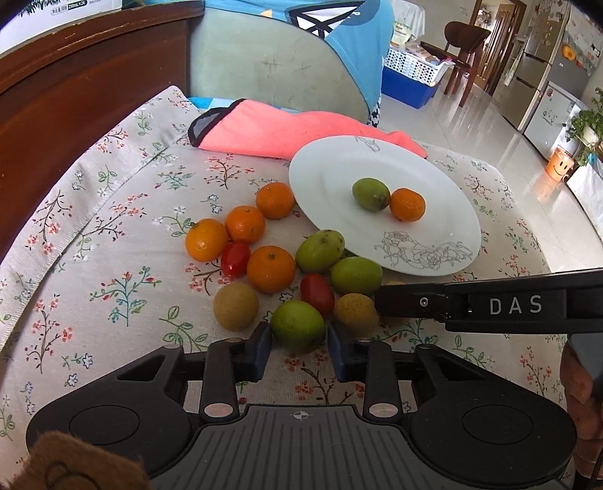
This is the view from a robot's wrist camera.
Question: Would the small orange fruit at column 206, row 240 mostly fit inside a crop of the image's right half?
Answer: No.

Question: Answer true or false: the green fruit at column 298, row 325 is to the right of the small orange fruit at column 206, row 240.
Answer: True.

